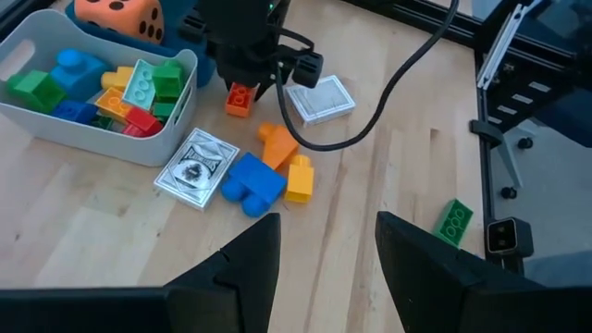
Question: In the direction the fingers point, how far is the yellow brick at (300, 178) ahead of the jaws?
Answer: ~25.1 cm

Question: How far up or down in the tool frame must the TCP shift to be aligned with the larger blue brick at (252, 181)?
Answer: down: 8.1 cm

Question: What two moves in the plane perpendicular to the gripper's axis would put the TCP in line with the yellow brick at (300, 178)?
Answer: left: 0.9 cm, then down: 8.3 cm

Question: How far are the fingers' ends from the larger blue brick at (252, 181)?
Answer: ~25.8 cm

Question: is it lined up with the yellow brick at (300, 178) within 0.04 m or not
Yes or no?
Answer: no

